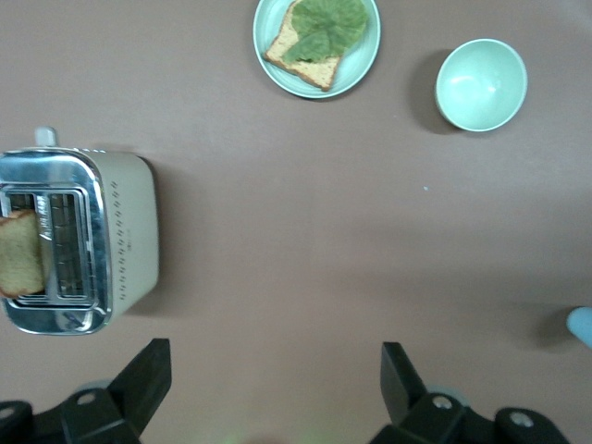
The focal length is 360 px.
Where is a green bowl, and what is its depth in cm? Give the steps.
Location: (482, 82)
Endpoints: (481, 39), (481, 130)
Size in the image = 130 - 39 = 91 px
Actual size ~ 13.6 cm
Distance = focal length * actual size / size in the image = 360 * 13.6 / 91 = 53.8 cm
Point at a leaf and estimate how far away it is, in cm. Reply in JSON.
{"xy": [327, 25], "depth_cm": 54.9}
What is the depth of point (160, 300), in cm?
65.9
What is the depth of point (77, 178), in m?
0.448
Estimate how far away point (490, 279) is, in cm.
64.2
